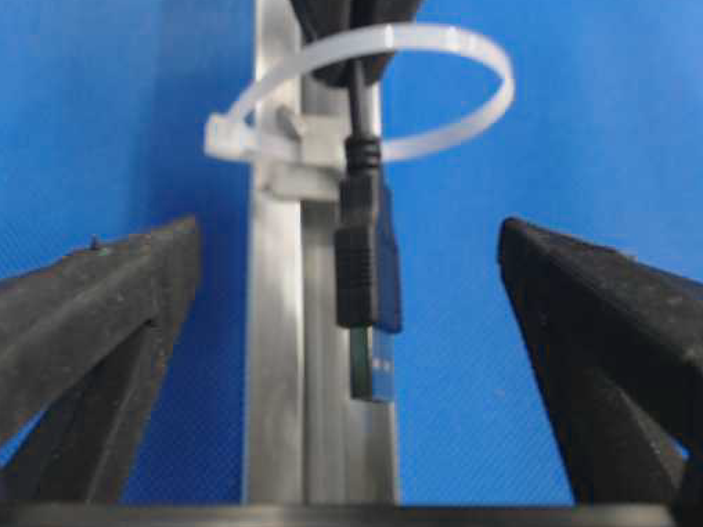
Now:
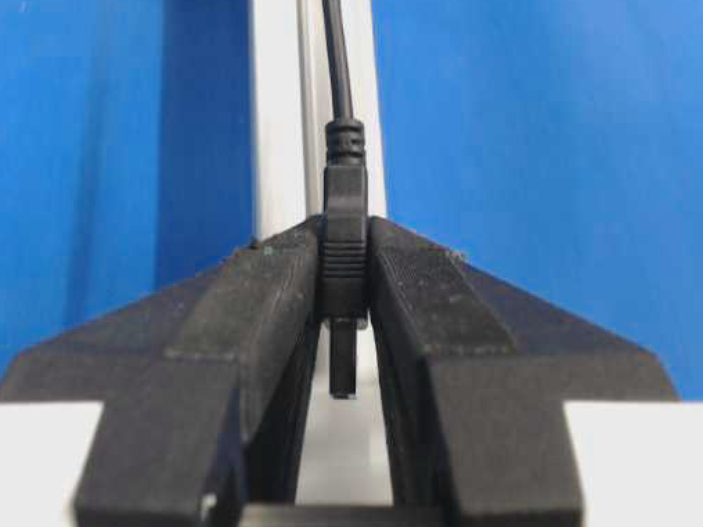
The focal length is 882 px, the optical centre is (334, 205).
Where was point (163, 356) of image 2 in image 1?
on the gripper
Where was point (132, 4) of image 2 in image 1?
hidden
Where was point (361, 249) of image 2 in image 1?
moved
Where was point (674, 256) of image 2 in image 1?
out of view
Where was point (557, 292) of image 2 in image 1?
out of view
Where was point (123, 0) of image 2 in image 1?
hidden
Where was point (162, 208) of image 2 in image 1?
out of view
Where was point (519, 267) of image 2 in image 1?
out of view
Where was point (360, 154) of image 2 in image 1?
moved
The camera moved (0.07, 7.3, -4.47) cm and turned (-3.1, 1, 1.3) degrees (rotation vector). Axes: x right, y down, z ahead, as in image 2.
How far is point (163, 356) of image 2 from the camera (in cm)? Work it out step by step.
Same point in image 1: it moves with the camera, so can't triangulate
Depth by eye ≈ 7.6 cm
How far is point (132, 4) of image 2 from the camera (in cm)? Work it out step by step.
Same point in image 1: hidden, so can't triangulate
Depth by eye ≈ 23.8 cm
